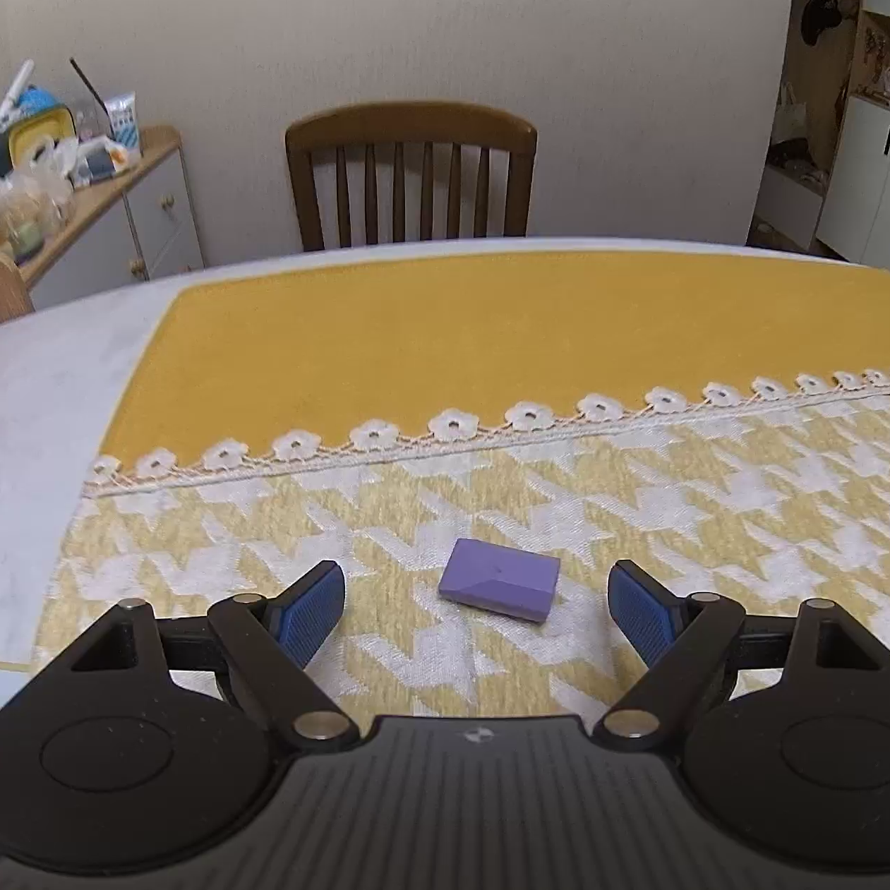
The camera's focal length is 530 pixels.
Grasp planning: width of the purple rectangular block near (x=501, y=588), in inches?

0.9 in

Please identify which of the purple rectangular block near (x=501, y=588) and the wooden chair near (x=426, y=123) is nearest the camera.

the purple rectangular block

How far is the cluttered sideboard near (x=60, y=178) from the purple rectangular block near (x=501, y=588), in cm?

69.1 cm

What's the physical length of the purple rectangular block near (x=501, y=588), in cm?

3.7 cm

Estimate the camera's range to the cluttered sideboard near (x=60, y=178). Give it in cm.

43.2 cm

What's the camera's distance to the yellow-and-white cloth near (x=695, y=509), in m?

0.203 m

